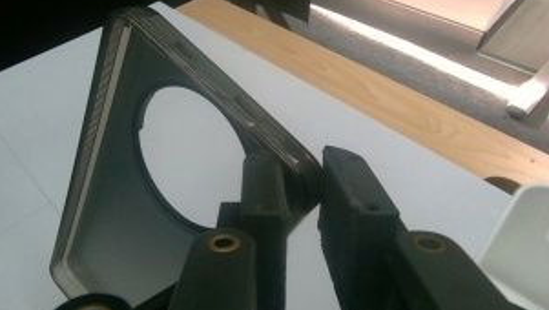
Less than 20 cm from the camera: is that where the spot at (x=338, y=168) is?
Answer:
yes
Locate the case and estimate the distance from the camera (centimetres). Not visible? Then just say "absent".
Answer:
(x=101, y=217), 16.8 cm
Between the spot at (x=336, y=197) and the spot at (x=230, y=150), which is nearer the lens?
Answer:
spot at (x=336, y=197)
